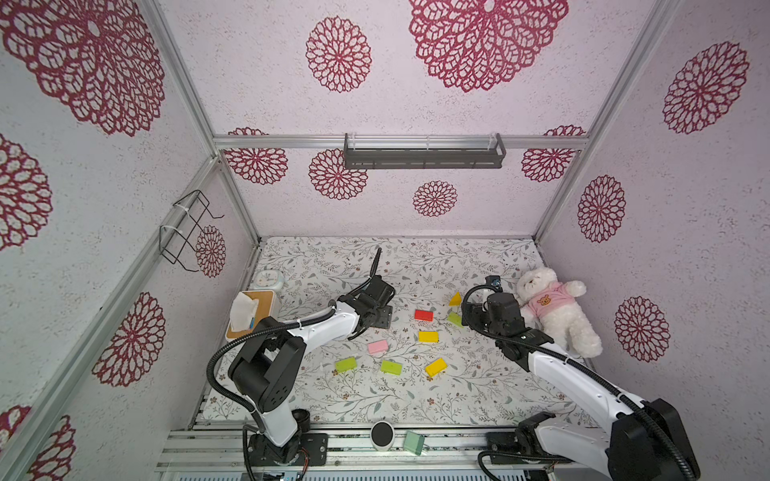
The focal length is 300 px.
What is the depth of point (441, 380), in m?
0.88
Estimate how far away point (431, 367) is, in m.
0.89
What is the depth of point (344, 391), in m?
0.85
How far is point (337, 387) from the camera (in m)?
0.86
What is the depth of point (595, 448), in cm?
50.5
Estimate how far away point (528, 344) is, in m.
0.60
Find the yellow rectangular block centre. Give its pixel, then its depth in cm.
(423, 336), 96.5 cm
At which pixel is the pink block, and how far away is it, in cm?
(377, 346), 92.9 cm
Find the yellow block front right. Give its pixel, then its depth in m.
(437, 366), 0.893 m
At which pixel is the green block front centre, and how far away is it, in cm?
(387, 366), 89.4 cm
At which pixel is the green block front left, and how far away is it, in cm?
(350, 363), 90.4 cm
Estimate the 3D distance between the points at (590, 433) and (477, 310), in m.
0.33
